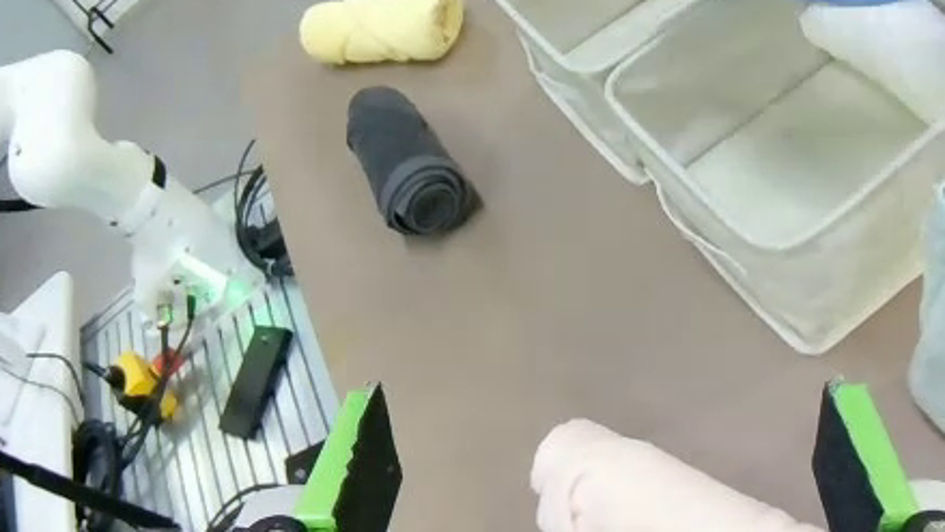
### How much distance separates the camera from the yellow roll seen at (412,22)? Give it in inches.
34.2 inches.

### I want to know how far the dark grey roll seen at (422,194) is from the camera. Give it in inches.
27.2 inches.

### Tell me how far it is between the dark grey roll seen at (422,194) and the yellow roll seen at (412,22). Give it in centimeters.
27.0 centimeters.

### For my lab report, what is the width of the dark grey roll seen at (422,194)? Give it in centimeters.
7.7 centimeters.

